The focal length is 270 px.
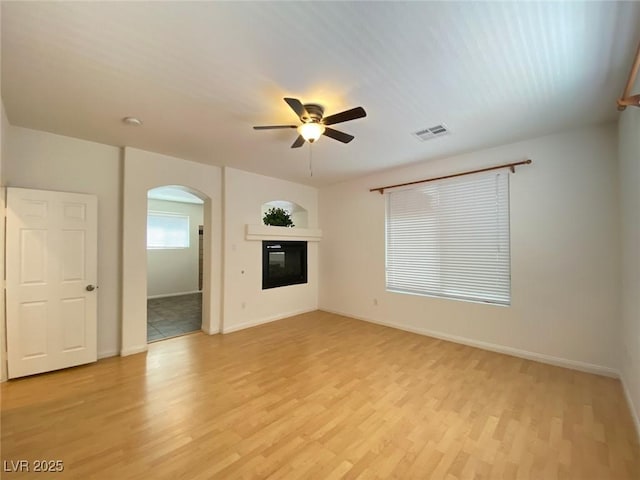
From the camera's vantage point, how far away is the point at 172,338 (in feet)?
13.4

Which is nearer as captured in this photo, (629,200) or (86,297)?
(629,200)

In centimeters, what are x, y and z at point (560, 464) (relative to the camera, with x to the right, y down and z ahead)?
(155, 145, 174)

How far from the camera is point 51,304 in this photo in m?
3.01

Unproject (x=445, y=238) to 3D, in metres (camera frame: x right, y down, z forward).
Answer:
(1.90, -0.02, 4.07)

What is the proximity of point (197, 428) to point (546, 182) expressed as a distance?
14.5 ft

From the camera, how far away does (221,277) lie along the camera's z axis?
4.43m

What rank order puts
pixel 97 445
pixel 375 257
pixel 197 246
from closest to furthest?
pixel 97 445
pixel 375 257
pixel 197 246

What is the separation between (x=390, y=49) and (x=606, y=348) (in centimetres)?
372

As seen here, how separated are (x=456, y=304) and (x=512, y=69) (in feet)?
9.79

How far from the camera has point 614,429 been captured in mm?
2062

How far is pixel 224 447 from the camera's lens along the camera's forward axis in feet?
6.17

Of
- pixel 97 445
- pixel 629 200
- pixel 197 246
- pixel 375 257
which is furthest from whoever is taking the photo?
pixel 197 246

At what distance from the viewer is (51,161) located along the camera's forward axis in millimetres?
3139

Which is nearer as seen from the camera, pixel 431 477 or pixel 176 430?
pixel 431 477

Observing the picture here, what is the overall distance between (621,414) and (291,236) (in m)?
4.60

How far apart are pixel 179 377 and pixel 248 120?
9.24 feet

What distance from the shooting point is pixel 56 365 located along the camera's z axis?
300 cm

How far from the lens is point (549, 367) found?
3.09 meters

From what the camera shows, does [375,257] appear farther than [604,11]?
Yes

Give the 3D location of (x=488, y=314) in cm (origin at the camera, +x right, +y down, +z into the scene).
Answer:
(228, 101, 364)

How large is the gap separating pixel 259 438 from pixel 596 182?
416cm

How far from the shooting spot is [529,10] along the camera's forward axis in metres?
1.51
